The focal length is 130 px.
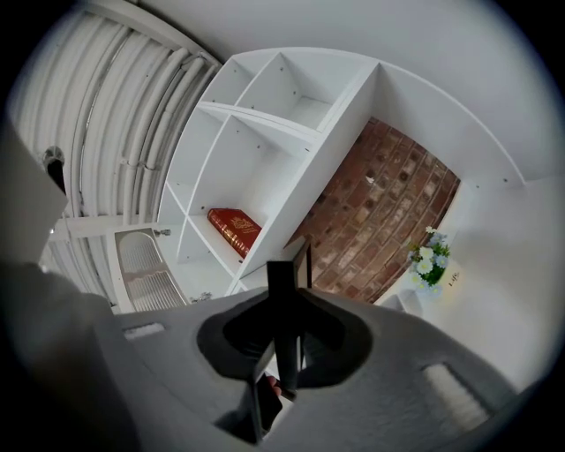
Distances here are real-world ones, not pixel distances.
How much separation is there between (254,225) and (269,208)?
100 millimetres

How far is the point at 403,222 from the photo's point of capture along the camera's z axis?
421 mm

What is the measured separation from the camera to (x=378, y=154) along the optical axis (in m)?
0.439

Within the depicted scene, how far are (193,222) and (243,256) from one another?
9.07 inches

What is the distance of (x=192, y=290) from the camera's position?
477 millimetres

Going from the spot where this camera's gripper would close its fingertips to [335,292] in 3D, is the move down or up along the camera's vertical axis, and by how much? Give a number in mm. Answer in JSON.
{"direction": "down", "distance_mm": 260}

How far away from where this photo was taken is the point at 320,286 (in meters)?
0.575

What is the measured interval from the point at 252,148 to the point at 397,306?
2.548 ft

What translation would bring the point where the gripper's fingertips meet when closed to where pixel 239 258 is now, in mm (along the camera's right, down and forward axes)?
(-146, 63, 325)

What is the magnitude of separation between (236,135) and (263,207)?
0.312 meters

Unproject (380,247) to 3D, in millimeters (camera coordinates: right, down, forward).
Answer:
(383, 95, 464)

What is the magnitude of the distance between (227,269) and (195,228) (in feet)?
0.664

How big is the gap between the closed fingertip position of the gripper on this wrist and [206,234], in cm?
42.2

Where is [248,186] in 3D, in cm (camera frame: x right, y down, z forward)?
(-17.5, -17.8, 61.4)

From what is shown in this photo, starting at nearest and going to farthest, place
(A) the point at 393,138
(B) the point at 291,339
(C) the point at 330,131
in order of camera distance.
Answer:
(B) the point at 291,339 < (C) the point at 330,131 < (A) the point at 393,138

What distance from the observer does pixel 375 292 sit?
18.70 inches

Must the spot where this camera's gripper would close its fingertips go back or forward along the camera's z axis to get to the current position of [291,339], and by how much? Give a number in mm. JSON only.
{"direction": "back", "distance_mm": 20}

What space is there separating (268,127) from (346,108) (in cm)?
19.4

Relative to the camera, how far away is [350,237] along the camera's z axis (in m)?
0.511

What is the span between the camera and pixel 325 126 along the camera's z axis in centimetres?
23.7

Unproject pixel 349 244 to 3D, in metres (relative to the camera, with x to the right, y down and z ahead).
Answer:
(0.263, 0.087, 0.515)

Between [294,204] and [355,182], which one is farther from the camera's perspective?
[355,182]

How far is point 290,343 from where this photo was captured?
0.285 ft

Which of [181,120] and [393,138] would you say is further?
[181,120]

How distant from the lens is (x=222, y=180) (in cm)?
49.1

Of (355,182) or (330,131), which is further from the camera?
(355,182)

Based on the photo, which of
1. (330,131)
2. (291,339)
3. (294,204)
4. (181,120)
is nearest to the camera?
(291,339)
